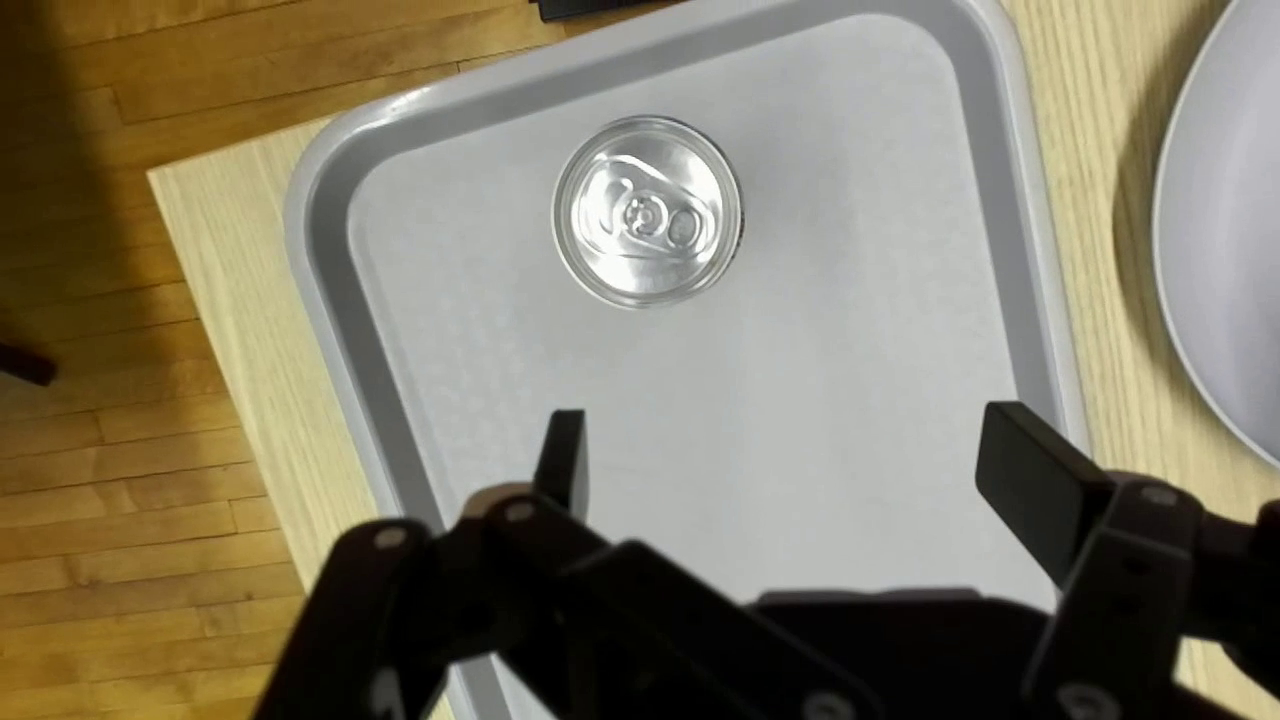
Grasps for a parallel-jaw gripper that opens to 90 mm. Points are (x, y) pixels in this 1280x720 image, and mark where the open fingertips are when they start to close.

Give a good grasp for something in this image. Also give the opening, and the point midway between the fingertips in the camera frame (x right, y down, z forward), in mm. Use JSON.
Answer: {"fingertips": [[625, 92], [680, 327]], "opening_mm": 76, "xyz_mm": [2, -44, 235]}

